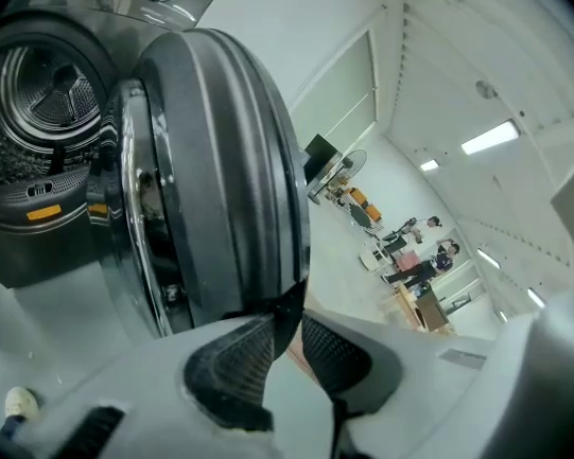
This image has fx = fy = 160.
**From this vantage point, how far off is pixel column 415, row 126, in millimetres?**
2761 millimetres.

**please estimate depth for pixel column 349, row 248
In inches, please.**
116.6 inches.

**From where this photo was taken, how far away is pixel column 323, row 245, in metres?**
2.317 metres.

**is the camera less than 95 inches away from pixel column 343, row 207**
No.

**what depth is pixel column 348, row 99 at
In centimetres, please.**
224.4 centimetres.

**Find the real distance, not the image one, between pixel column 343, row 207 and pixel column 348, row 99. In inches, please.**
122.3 inches.

